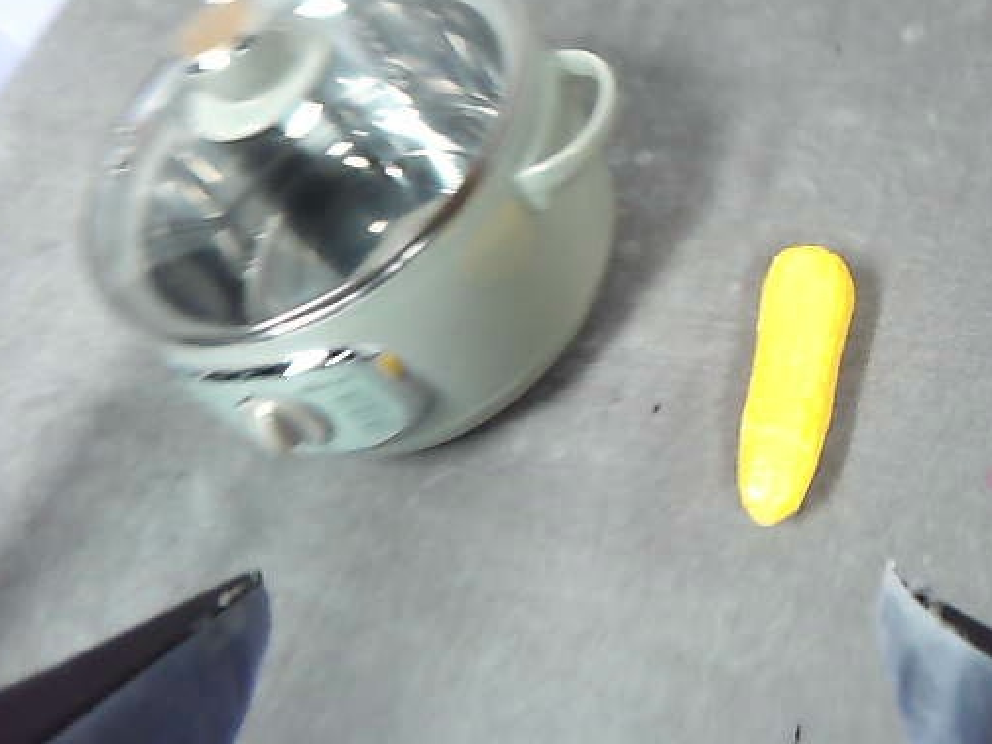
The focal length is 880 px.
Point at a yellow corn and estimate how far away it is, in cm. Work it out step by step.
Pixel: (809, 292)
Edge pixels: (773, 522), (815, 247)
Size in pixels = √((815 − 773)² + (522 − 247)²) = 278 px
Physical size ≈ 12.9 cm
Distance = focal length × physical size / size in pixels = 880 × 12.9 / 278 = 40.8 cm
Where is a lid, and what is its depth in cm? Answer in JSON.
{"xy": [207, 211], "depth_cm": 49.1}
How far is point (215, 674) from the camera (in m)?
0.109
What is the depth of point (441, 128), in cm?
50.1
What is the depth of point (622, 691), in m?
0.389
